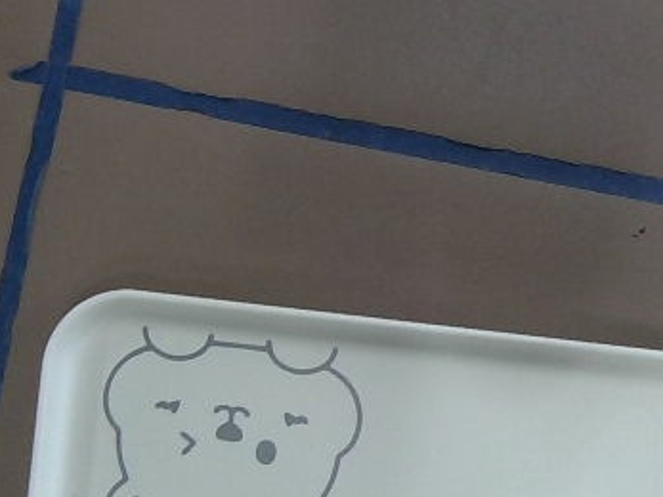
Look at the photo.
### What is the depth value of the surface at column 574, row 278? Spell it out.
thirty-five centimetres

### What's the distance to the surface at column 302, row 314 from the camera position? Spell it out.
thirty-five centimetres

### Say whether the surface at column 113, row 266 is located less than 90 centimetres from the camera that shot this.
yes

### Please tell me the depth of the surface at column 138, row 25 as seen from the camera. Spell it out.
thirty-seven centimetres

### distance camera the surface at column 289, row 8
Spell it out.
thirty-six centimetres

